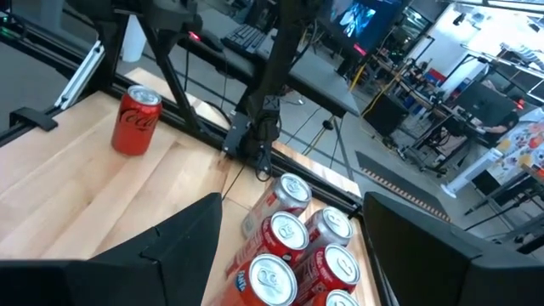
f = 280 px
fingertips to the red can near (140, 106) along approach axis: 354 mm.
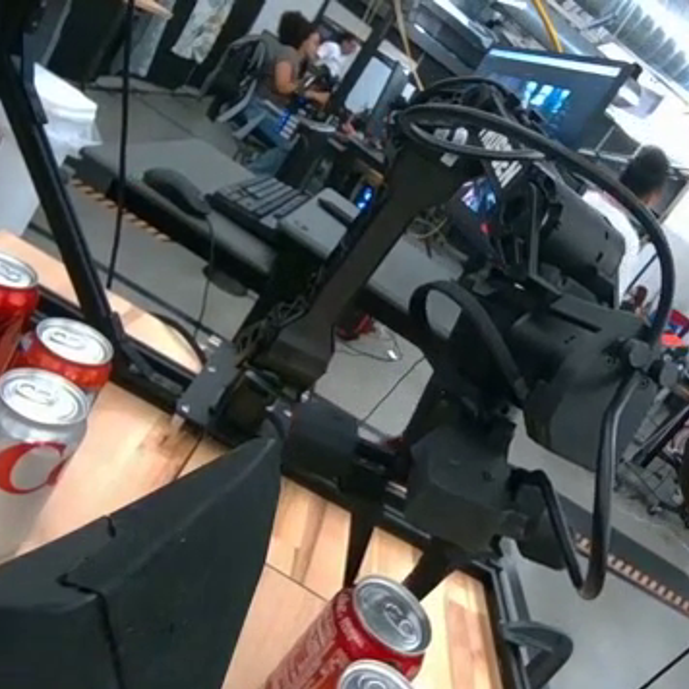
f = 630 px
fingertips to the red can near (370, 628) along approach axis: 172 mm.
